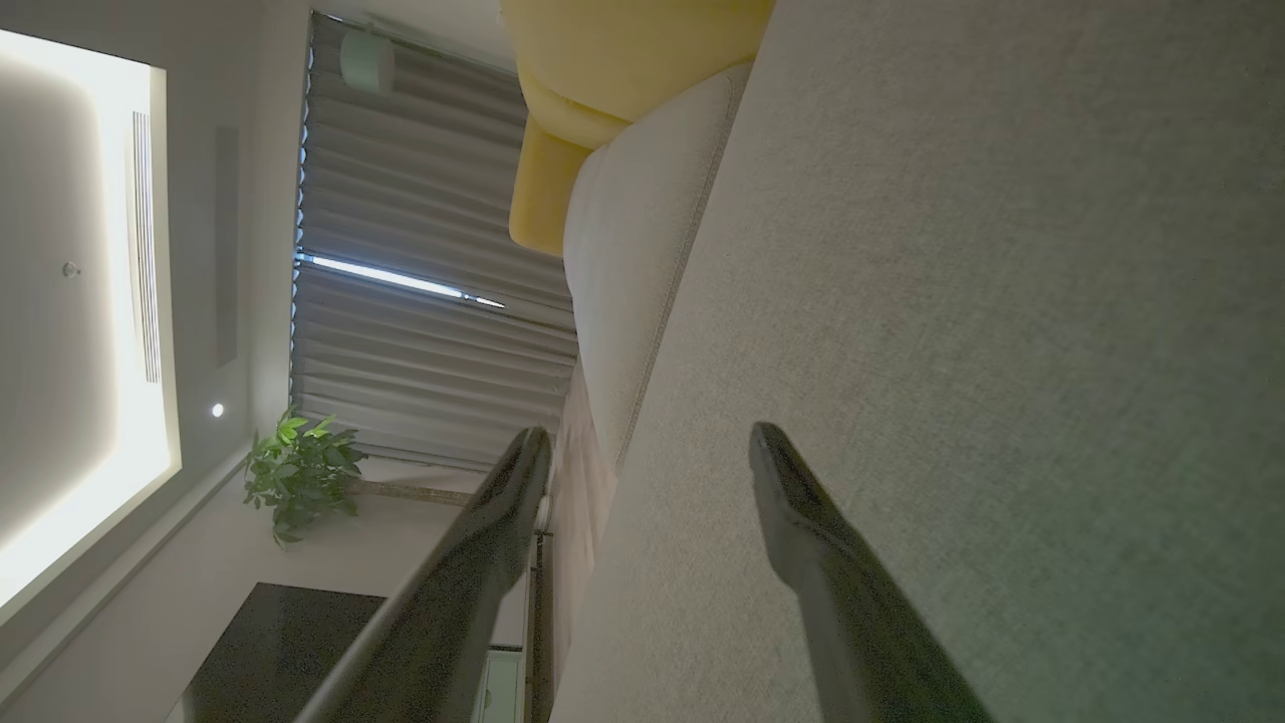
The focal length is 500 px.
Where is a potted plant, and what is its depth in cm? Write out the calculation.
Location: (301, 463)
Endpoints: (279, 422), (321, 514)
Size in pixels = √((321 - 279)² + (514 - 422)²) = 101 px
True size ≈ 66.5 cm
Depth = focal length × true size / size in pixels = 500 × 66.5 / 101 = 329.2 cm
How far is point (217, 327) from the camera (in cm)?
308.5
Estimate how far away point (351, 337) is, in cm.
365.5
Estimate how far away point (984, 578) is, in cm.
12.2
